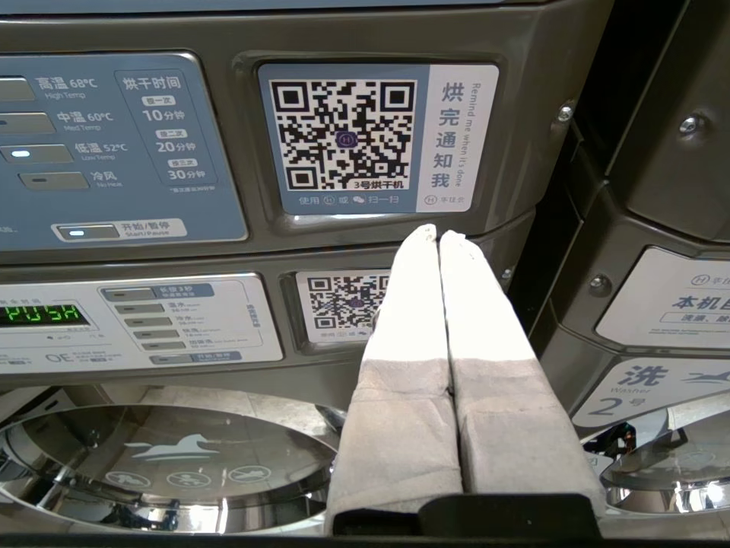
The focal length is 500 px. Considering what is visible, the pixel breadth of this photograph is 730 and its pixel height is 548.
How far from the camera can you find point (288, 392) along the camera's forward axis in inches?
16.32

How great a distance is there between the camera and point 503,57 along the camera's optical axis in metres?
0.201

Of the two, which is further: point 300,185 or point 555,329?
point 555,329

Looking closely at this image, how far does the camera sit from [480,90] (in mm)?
212

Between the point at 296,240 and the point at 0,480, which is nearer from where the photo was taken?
the point at 296,240

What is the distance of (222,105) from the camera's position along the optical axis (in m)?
0.211

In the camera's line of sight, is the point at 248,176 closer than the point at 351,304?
Yes

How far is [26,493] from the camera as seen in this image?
0.624 metres

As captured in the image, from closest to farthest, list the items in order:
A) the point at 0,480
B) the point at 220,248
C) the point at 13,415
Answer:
the point at 220,248 → the point at 13,415 → the point at 0,480

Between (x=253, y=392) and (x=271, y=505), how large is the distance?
1.299 feet

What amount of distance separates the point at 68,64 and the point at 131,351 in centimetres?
21.0

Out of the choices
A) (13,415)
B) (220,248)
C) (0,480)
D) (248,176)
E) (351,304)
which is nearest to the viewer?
(248,176)

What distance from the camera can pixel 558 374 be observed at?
17.37 inches

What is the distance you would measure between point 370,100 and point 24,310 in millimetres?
250

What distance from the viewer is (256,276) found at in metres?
0.297

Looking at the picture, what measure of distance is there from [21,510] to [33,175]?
609 mm

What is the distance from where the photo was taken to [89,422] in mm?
535

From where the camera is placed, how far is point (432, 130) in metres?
0.226

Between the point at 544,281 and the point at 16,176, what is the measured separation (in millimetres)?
348

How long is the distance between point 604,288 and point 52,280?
35.0 cm

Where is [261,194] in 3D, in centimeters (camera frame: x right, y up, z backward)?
(-5.1, 4.0, -25.1)

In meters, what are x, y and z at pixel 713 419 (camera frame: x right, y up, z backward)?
(0.396, -0.166, -0.540)

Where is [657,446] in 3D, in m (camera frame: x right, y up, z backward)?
(0.363, -0.214, -0.594)
